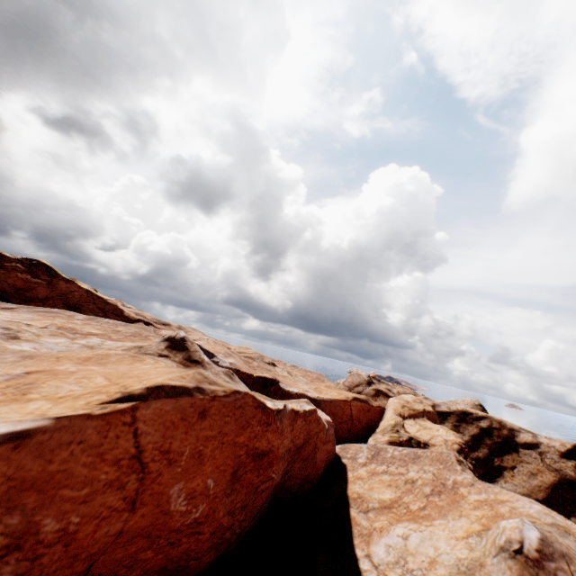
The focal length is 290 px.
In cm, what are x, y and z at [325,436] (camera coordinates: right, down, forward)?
(287, 1143, 2209)

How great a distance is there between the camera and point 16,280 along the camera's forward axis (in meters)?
42.0

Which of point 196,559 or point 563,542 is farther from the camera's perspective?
point 563,542

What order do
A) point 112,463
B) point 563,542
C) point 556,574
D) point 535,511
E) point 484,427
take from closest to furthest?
point 112,463, point 556,574, point 563,542, point 535,511, point 484,427

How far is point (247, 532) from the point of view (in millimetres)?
15234

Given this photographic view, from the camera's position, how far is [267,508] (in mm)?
17312

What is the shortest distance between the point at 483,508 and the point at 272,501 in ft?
39.7

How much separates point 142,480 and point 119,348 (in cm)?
2020

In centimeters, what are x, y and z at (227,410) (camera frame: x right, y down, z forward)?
(-236, 477, 1117)

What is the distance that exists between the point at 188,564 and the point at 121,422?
7.77m

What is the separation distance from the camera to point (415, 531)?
15.7 m

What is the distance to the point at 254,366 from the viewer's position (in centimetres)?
4406

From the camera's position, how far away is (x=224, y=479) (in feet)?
37.7

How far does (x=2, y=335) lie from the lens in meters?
15.0

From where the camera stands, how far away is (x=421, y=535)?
15289 millimetres

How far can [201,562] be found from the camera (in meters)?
11.6

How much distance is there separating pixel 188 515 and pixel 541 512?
1791 centimetres

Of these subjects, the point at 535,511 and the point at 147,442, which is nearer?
the point at 147,442

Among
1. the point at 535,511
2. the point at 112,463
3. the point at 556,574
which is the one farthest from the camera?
the point at 535,511

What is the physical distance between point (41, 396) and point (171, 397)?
3.47 m

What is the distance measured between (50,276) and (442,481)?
5525cm

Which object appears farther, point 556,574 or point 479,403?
point 479,403

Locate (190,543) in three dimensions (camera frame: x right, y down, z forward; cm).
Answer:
(-362, 946, 1068)
